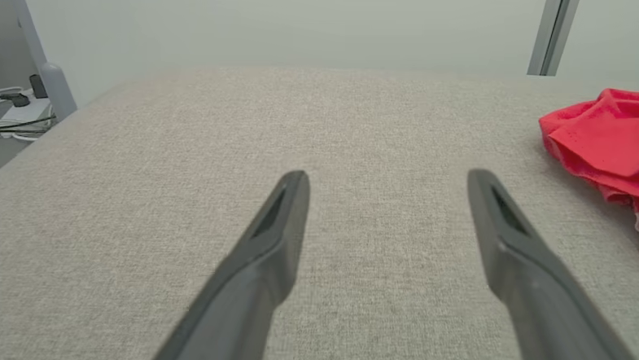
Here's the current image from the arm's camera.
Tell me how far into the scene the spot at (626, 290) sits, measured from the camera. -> Approx. 0.206 m
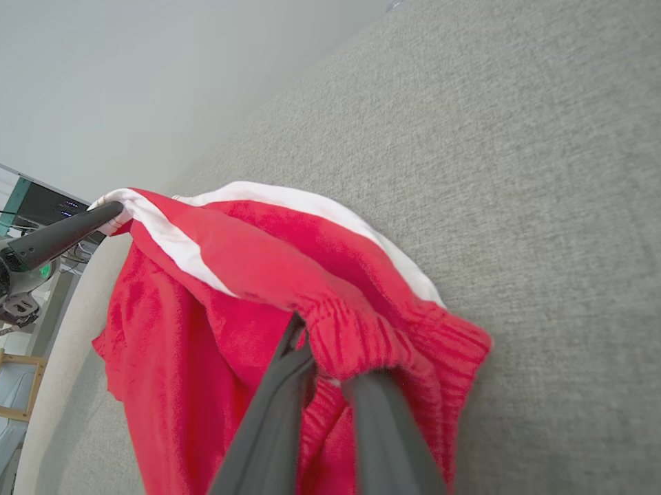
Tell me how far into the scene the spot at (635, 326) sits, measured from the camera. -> Approx. 0.080 m
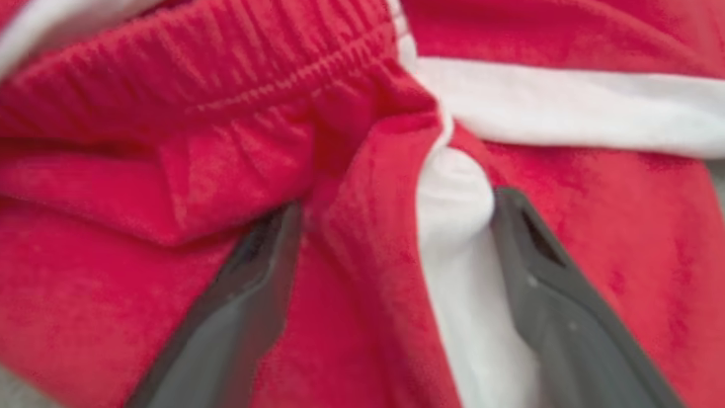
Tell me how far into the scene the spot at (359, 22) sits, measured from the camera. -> Approx. 0.084 m
